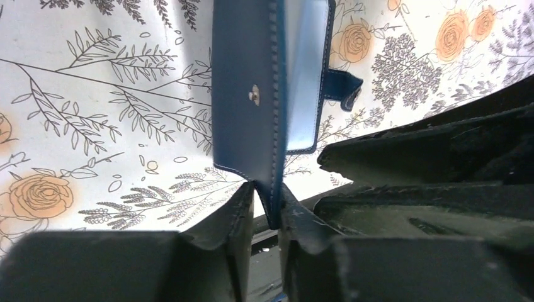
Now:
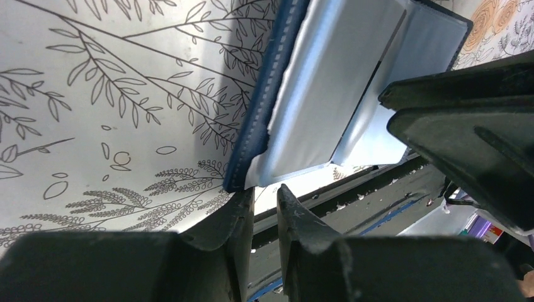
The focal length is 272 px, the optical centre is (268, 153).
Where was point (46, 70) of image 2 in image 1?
[109, 114]
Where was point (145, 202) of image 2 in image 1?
[170, 198]
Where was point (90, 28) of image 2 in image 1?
[129, 89]
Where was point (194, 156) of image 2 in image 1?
[201, 164]
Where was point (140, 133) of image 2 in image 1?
[162, 148]
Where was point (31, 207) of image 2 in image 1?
[102, 197]
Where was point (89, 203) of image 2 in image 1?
[134, 196]
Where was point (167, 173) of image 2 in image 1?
[183, 177]
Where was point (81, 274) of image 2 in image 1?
on the gripper
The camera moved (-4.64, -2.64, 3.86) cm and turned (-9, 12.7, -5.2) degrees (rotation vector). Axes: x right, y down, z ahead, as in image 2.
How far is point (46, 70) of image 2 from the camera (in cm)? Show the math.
Same point in image 1: (109, 114)
Lens distortion: small
Without the rotation = (109, 114) rotated by (9, -12.7, 5.2) degrees = (12, 36)
Parallax in x = 12 − 46 = -34 px
Pixels from centre = 12 − 268 = -256 px
Depth = (focal length × move right − pixels from centre × move ahead) / parallax = (272 × (-4.64) − (-256) × 3.86) / (-34) = (-1262.08 − (-988.16)) / (-34) = -273.92 / (-34) = 8.1 cm
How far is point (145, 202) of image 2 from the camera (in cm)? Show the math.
Same point in image 1: (170, 198)
Lens distortion: small
Without the rotation = (170, 198) rotated by (9, -12.7, 5.2) degrees = (94, 145)
Parallax in y = 145 − 202 = -57 px
Pixels from centre = 145 − 153 = -8 px
Depth = (focal length × move down − pixels from centre × move ahead) / parallax = (272 × (-2.64) − (-8) × 3.86) / (-57) = (-718.08 − (-30.88)) / (-57) = -687.2 / (-57) = 12.1 cm
